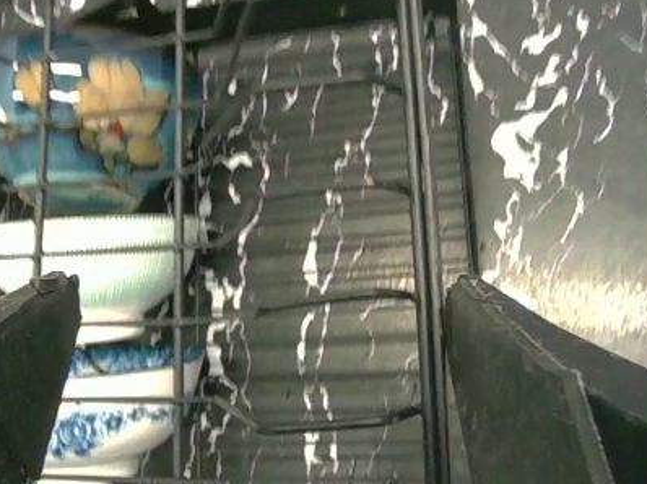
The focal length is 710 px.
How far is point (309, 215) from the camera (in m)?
0.410
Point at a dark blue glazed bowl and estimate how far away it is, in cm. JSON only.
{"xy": [103, 80], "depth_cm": 32.6}
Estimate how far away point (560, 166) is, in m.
0.380
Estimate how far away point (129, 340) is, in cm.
34.4
